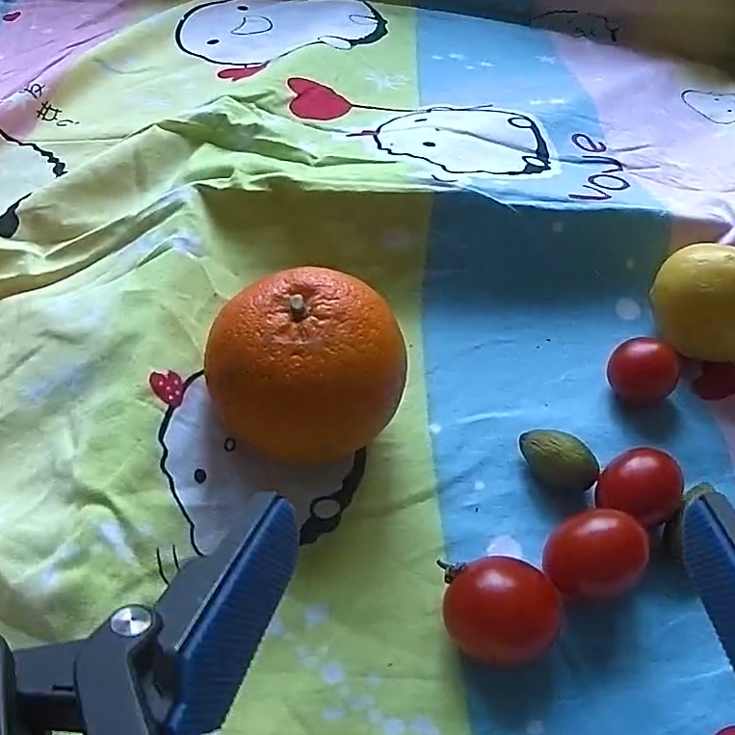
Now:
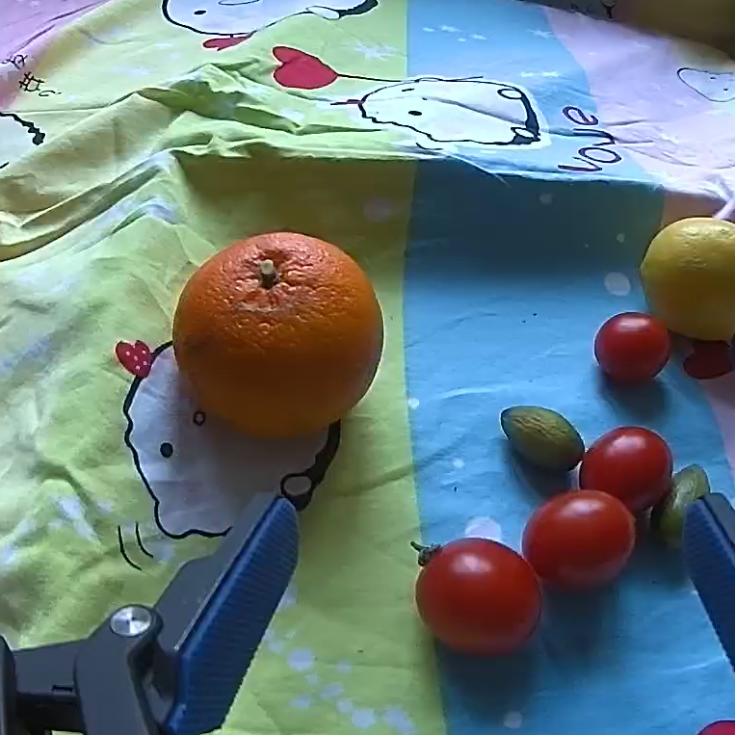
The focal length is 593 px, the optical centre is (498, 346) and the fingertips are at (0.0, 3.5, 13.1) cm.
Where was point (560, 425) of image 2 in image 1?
[575, 447]
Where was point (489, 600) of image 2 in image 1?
[511, 614]
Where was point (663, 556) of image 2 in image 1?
[675, 570]
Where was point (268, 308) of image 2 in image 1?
[298, 341]
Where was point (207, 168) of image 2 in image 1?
[230, 201]
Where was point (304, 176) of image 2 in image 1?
[324, 209]
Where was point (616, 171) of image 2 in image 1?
[625, 199]
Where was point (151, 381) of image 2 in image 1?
[184, 410]
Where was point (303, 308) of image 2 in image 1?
[332, 341]
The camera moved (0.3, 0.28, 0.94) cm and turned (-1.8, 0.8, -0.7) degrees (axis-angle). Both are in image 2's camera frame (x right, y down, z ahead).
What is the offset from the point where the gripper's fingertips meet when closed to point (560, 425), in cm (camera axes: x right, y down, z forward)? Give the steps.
Match in image 1: (575, 447)
Lens distortion: small
Corrected for the turn = (575, 447) rotated by (1.8, -0.8, 0.7) degrees = (565, 429)
Disparity in x = 565 - 560 = 5 px, too small to triangulate
Estimated depth ≈ 19.0 cm
Right of the camera = (x - centre x) · depth / focal length = (560 - 498) · 19.0 / 593 = 2.0 cm
Down from the camera = (y - centre y) · depth / focal length = (425 - 346) · 19.0 / 593 = 2.5 cm
Offset = (right, down, depth) - fingertips = (2.0, 2.5, 19.0) - (0.0, 3.5, 13.1) = (2.0, -1.0, 5.9) cm
Between the fingers? no
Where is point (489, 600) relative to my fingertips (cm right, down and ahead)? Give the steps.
Match in image 1: (511, 614)
Lens distortion: too large to triangulate
Estimated depth ≈ 13.8 cm
Right of the camera ≈ -0.2 cm
Down from the camera ≈ 6.3 cm
Offset = (right, down, depth) - fingertips = (-0.2, 6.3, 13.8) - (0.0, 3.5, 13.1) = (-0.2, 2.8, 0.7) cm
Between the fingers? no
